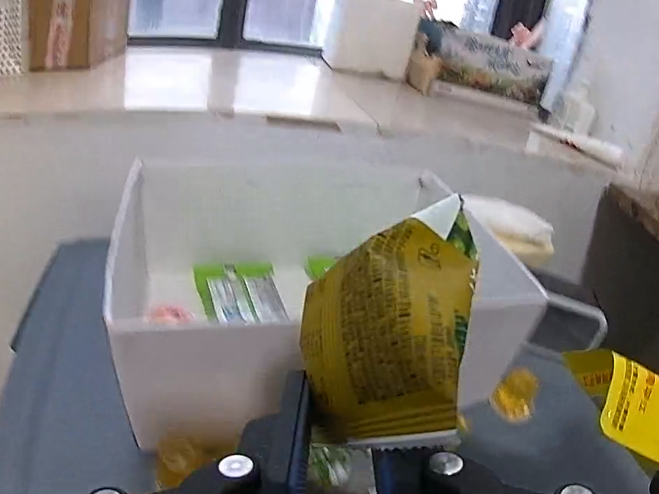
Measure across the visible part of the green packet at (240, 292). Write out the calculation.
True size ≈ 7.5 cm
Edge pixels: (197, 292), (277, 292)
Size in pixels = 277 - 197 = 80 px
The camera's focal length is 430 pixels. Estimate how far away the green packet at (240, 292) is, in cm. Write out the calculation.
Distance = focal length * true size / size in pixels = 430 * 7.5 / 80 = 40.3 cm
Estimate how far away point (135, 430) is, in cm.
23.8
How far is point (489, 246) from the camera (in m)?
0.349
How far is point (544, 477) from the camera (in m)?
0.292
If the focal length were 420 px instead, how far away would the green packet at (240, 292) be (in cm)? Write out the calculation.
Distance = focal length * true size / size in pixels = 420 * 7.5 / 80 = 39.4 cm
